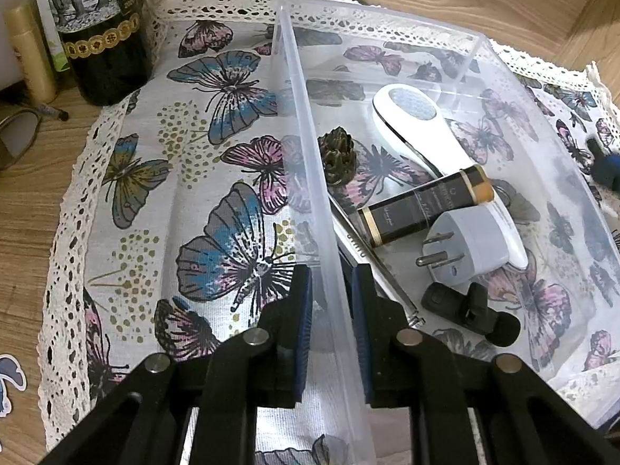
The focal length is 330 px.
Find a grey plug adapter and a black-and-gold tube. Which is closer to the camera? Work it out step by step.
Grey plug adapter: at (466, 248), depth ≈ 14.5 cm
Black-and-gold tube: at (426, 206), depth ≈ 17.0 cm
Comparison: 14.5 < 17.0
Closer to the camera: grey plug adapter
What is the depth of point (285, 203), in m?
0.18
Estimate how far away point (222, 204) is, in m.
0.17
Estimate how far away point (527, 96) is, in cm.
18.5
